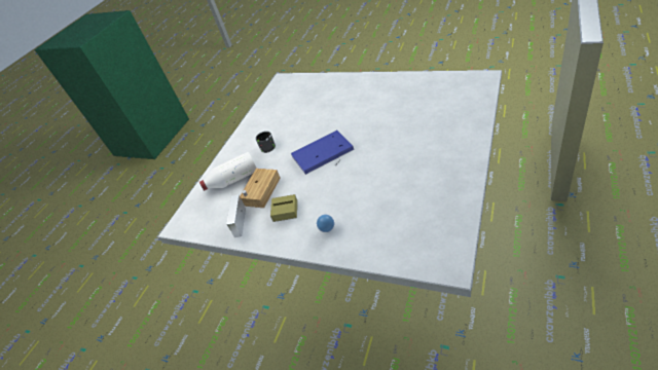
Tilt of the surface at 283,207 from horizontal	4°
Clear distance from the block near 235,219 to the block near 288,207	8 cm
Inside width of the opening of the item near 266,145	4 cm
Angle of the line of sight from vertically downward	47°
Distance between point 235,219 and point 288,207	13 cm
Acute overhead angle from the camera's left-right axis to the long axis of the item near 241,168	26°
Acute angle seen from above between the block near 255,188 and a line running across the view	72°
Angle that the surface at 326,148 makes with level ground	0°
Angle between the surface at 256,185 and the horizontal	0°
